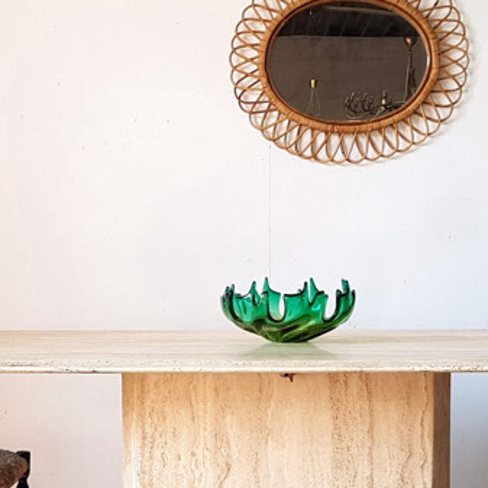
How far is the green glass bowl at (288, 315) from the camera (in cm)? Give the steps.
Endpoints: (221, 307), (354, 307)
Actual span ≈ 30.3 cm
Span in the image = 354 - 221 = 133 px
Focal length ≈ 1000 px
Distance = focal length × actual span / span in the image = 1000 × 30.3 / 133 = 227.8 cm
